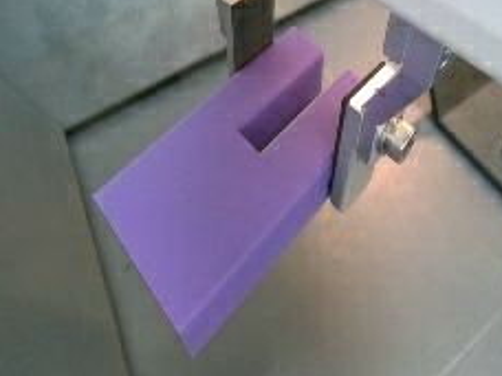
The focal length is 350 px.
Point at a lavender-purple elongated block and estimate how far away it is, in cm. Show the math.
Location: (210, 207)
Edges: (144, 276), (348, 73)
Span in pixels = sqrt((348 - 144)^2 + (276 - 73)^2) = 288 px
Physical span ≈ 10.4 cm
Depth = focal length * physical span / span in pixels = 350 * 10.4 / 288 = 12.6 cm
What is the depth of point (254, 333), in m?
0.20
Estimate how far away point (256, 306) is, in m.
0.21
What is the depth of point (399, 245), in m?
0.22
